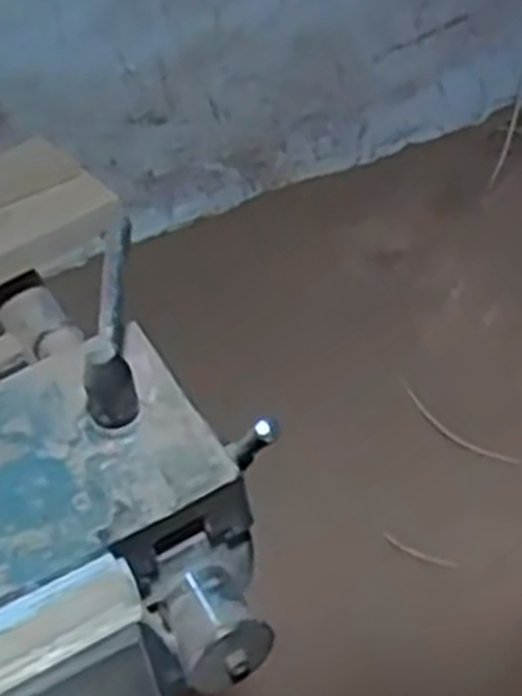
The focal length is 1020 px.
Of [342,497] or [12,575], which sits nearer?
[12,575]

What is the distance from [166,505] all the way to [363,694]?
1.299 m

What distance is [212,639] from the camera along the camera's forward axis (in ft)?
2.153

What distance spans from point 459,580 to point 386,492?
0.205 metres

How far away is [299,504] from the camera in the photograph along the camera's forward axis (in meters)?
1.892

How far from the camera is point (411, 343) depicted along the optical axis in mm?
2071

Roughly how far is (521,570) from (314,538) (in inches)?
15.14

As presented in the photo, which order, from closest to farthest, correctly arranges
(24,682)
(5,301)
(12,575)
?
(24,682)
(12,575)
(5,301)

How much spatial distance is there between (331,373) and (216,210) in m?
0.606

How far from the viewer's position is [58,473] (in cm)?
65.4

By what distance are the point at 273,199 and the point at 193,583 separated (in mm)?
1913

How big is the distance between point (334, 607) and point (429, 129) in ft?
4.421

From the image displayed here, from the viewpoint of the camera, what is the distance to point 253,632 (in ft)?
2.130

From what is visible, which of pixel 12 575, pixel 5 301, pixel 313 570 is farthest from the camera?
pixel 313 570

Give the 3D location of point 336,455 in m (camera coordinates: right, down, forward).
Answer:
(0.146, 0.202, 1.947)

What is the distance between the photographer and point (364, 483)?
1.912 meters

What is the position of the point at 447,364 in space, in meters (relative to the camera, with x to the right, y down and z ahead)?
(0.380, 0.033, 2.050)

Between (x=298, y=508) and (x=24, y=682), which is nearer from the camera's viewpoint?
(x=24, y=682)

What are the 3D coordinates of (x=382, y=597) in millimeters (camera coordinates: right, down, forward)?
(221, 444, 1841)

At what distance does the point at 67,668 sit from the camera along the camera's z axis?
521mm

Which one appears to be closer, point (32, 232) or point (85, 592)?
point (85, 592)

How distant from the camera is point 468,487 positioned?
1.914 meters

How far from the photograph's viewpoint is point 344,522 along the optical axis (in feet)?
6.149
